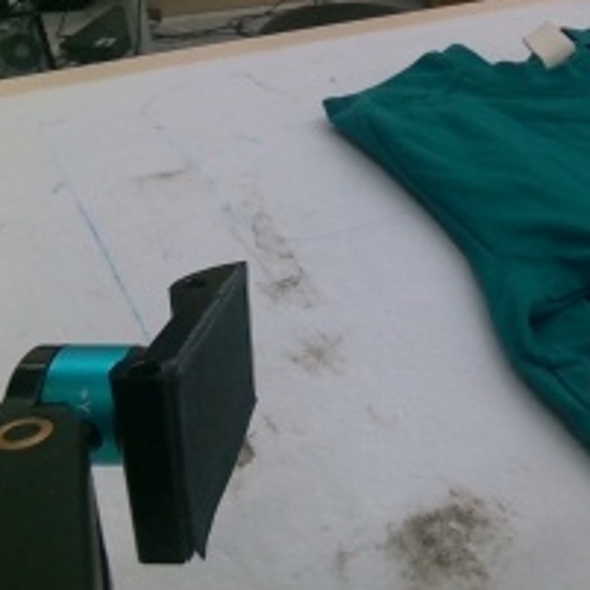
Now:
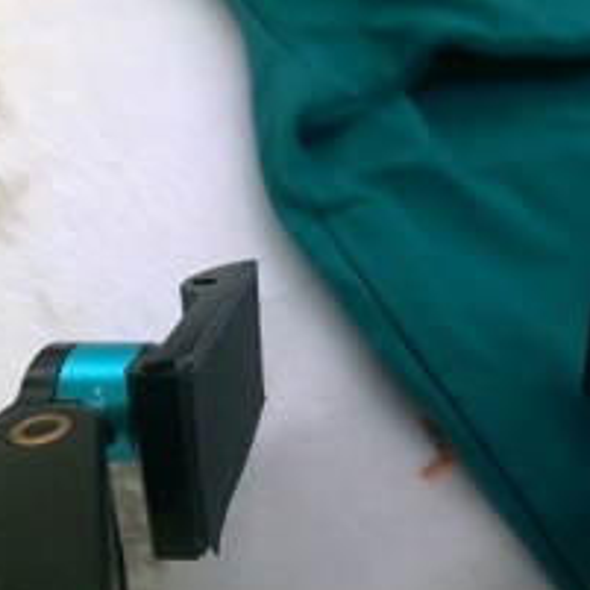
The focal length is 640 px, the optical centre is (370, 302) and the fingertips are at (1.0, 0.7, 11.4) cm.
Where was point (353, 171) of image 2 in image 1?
[566, 344]
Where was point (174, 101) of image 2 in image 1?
[426, 292]
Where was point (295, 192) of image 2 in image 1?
[535, 355]
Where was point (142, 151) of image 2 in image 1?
[413, 323]
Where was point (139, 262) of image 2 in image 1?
[427, 393]
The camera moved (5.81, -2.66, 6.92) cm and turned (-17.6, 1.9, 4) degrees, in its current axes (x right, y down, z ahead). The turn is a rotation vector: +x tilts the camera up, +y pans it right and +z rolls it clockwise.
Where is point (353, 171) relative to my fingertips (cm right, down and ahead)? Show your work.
In image 1: (566, 344)
Lens distortion: small
Without the rotation = (566, 344) rotated by (17.6, -1.9, -4) degrees = (544, 131)
Shift in x = 544 - 353 = 191 px
Pixels from centre = 544 - 370 = 174 px
Depth = (focal length * move right - pixels from centre * move ahead) / shift = (640 * 5.81 - 174 * 6.92) / 191 = (3718.4 - 1204.08) / 191 = 2514.32 / 191 = 13.2 cm
Right of the camera = (x - centre x) * depth / focal length = (353 - 370) * 13.2 / 640 = -0.4 cm
Down from the camera = (y - centre y) * depth / focal length = (171 - 302) * 13.2 / 640 = -2.7 cm
Offset = (right, down, depth) - fingertips = (-0.4, -2.7, 13.2) - (1.0, 0.7, 11.4) = (-1.4, -3.4, 1.8) cm
Is that point where the fingertips would close? no
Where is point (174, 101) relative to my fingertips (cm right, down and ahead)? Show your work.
In image 1: (426, 292)
Lens distortion: small
Without the rotation = (426, 292) rotated by (17.6, -1.9, -4) degrees = (399, 85)
Shift in x = 399 - 174 = 225 px
Pixels from centre = 399 - 370 = 29 px
Depth = (focal length * move right - pixels from centre * move ahead) / shift = (640 * 5.81 - 29 * 6.92) / 225 = (3718.4 - 200.68) / 225 = 3517.72 / 225 = 15.6 cm
Right of the camera = (x - centre x) * depth / focal length = (174 - 370) * 15.6 / 640 = -4.8 cm
Down from the camera = (y - centre y) * depth / focal length = (101 - 302) * 15.6 / 640 = -4.9 cm
Offset = (right, down, depth) - fingertips = (-4.8, -4.9, 15.6) - (1.0, 0.7, 11.4) = (-5.8, -5.6, 4.2) cm
Is that point where the fingertips would close? no
